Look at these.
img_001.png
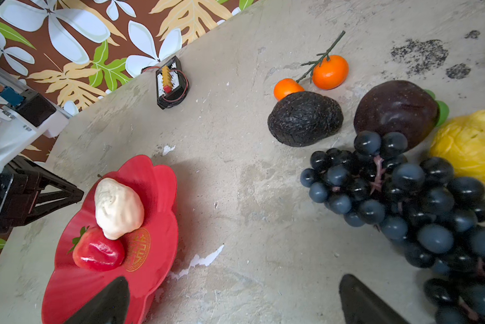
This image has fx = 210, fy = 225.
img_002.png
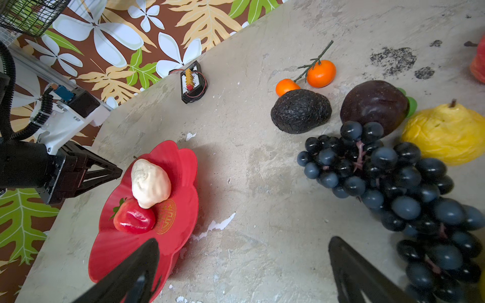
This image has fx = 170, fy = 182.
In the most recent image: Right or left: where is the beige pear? Left
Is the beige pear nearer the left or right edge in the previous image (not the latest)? Left
